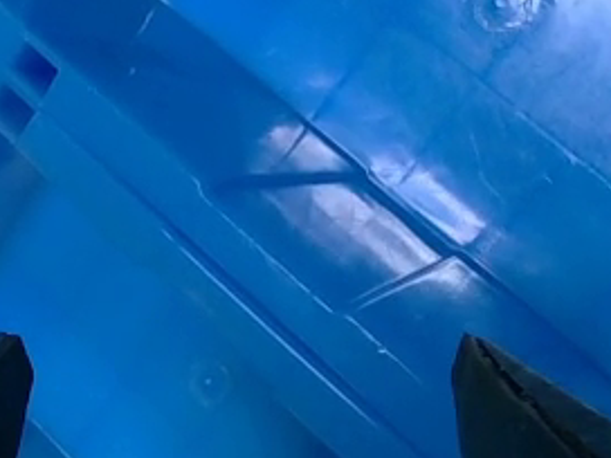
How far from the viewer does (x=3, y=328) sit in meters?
0.327

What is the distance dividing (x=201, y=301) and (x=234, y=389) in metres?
0.127

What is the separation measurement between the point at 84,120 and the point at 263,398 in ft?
0.456

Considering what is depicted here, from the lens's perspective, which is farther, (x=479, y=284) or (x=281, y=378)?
(x=479, y=284)

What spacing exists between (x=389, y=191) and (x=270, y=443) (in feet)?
0.306

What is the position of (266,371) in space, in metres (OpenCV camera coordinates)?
(-0.008, 0.028, 0.171)

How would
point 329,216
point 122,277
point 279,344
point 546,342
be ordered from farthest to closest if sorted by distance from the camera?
1. point 122,277
2. point 546,342
3. point 329,216
4. point 279,344

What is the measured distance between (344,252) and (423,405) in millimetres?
49

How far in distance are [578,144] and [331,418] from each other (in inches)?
4.94

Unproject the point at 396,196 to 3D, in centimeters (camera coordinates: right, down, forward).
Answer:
(2.8, -1.0, 27.1)

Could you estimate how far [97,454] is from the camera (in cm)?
31.7

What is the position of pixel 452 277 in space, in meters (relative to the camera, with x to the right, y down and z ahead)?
(0.040, 0.013, 0.243)

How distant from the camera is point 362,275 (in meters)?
0.193

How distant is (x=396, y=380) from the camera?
163 millimetres

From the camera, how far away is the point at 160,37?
0.858ft

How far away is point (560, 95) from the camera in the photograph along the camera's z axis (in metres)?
0.252

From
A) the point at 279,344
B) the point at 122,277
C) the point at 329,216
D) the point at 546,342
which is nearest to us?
the point at 279,344

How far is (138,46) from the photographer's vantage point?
0.765ft

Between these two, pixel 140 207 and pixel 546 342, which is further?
pixel 546 342

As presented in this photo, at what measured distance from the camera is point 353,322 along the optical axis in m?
0.166

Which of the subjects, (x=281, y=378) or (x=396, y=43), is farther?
(x=396, y=43)

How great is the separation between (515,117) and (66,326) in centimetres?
17.4

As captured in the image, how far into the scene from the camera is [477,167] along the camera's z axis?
0.261 m
